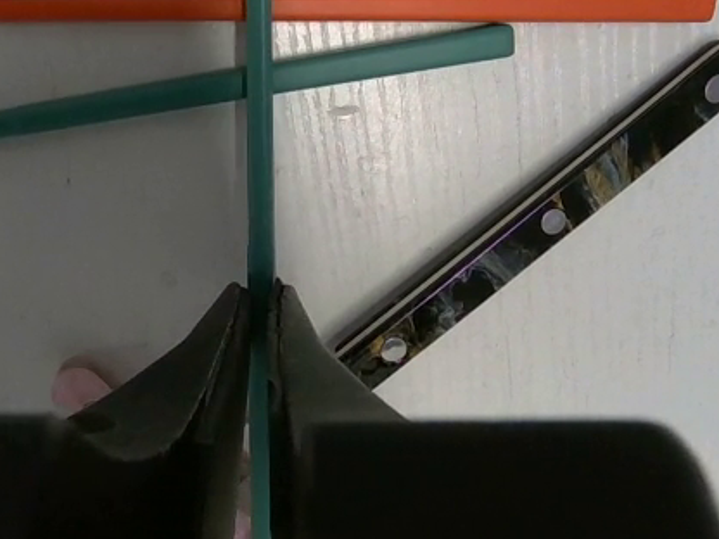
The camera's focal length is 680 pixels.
proximity winner the point at (633,349) vs the point at (204,0): point at (204,0)
direct distance the point at (31,183)–the point at (521,477) (centimetres): 13
distance from the point at (204,0) to the point at (633,349) (centimetres): 14
